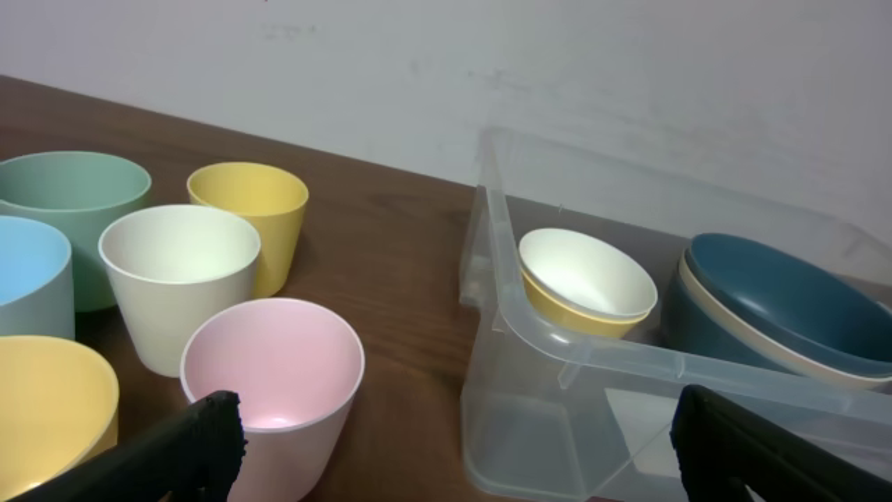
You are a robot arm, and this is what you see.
**right of the claw: the pink cup?
Options: Yes | No**
No

**Along the gripper's pointing direction, how far is the fingertip plane from the pink cup?
Options: 18.4 cm | 7.7 cm | 28.4 cm | 11.9 cm**
11.9 cm

